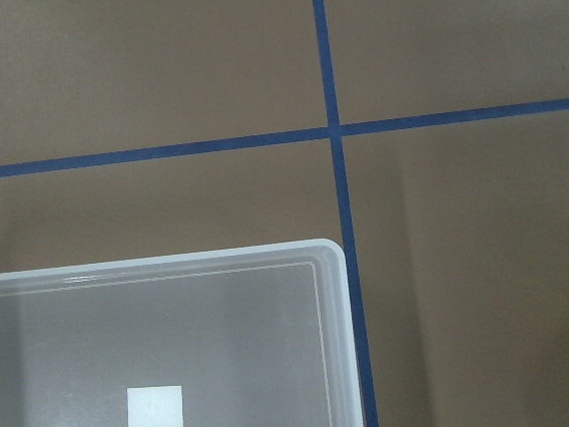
1. Tell me the distance from the camera to the surface at (471, 133). A rough figure will do.
around 40 centimeters
2. How much distance lies between the surface at (12, 9) and the surface at (109, 188), point to point? A rough figure will do.
around 18 centimeters
3. what depth is the surface at (109, 188) at
A rough figure will do.
around 40 centimeters
4. I'd like to know the distance between the surface at (471, 133) and the surface at (243, 298). A rough figure will do.
around 24 centimeters
5. Give the 3D distance separating the surface at (33, 40) and the surface at (382, 63). A rough figure will do.
around 31 centimeters
